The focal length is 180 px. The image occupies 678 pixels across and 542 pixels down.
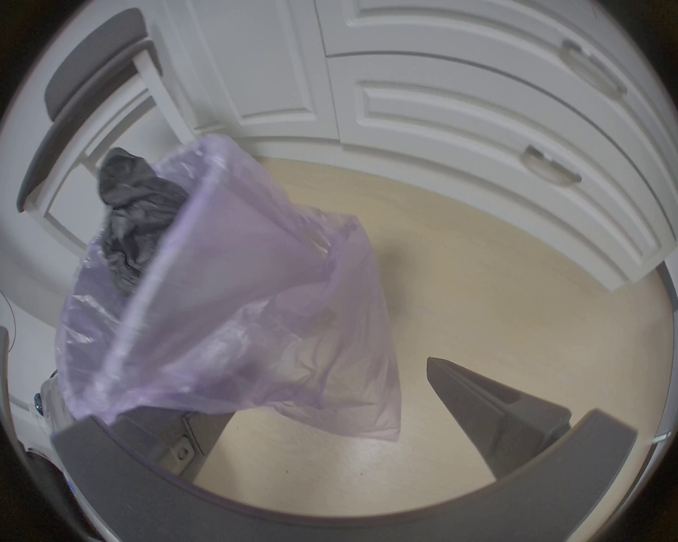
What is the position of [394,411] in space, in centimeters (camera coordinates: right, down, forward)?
(7.1, 17.7, 19.1)

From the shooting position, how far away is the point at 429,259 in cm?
28.6

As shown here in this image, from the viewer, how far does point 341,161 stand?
42.0 centimetres

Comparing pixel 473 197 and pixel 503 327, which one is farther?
pixel 473 197

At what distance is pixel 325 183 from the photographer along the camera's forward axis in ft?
1.345

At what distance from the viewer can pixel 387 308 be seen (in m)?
0.263

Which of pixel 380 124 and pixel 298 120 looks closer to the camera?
pixel 380 124

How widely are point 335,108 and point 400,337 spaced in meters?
0.438

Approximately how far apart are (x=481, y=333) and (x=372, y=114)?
418mm

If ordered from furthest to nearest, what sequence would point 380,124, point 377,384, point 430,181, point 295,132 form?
point 295,132 > point 430,181 > point 380,124 > point 377,384

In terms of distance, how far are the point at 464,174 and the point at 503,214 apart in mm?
122

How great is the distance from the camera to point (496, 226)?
296 millimetres

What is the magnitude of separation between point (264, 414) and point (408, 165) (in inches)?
20.40

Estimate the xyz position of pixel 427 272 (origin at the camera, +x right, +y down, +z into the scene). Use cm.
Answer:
(14.3, 0.1, 27.7)

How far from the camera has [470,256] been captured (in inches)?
10.89

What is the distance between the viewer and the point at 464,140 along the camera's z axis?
0.229m

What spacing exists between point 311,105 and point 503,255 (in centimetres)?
49.3

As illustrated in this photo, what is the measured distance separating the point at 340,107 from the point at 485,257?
15.64 inches

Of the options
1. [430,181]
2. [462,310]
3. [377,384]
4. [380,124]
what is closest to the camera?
[377,384]

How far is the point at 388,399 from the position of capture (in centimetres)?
19.3

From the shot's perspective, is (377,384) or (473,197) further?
(473,197)

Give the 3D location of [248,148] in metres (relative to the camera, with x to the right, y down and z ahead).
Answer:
(-0.327, -0.443, 0.542)

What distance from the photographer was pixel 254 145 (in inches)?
20.10
